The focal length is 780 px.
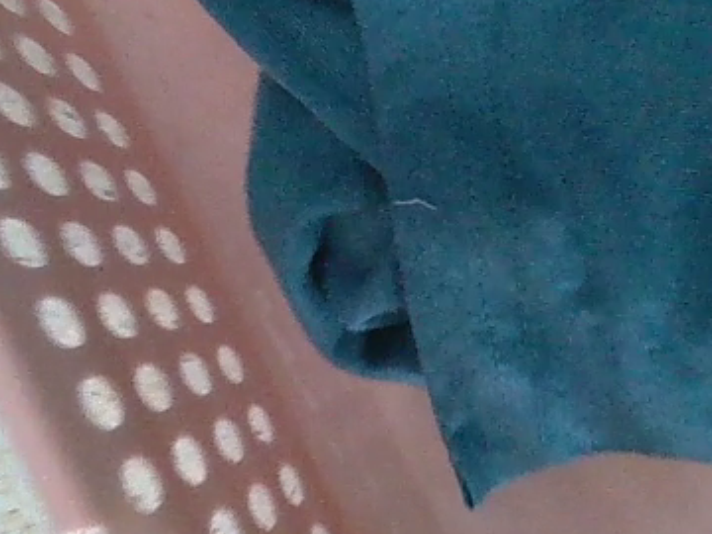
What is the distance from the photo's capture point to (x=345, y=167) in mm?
129

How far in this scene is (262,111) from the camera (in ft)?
0.462

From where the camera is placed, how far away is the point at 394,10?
11.4cm

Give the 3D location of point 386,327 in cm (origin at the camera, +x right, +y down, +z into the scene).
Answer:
(0.6, 1.1, 13.9)

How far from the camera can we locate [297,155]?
13.3 cm

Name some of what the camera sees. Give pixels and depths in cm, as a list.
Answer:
- dark slate-blue t-shirt (695, 109): 10.9 cm
- pink basket (22, 208): 13.4 cm

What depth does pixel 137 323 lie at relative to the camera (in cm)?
14.6

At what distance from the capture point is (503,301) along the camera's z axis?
12.4 centimetres

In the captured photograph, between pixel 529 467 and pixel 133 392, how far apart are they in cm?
7.0

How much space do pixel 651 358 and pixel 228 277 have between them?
103 millimetres

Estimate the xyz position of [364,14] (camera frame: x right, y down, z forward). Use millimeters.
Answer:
(2, -37, 115)

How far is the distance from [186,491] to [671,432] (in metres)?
0.084

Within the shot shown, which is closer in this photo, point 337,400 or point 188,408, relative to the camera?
point 188,408

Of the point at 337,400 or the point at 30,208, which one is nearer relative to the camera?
the point at 30,208

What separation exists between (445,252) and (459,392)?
0.079 feet

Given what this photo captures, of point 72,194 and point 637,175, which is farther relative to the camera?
point 72,194

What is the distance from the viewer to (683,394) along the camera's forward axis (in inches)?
4.88

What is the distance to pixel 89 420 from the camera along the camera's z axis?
121mm
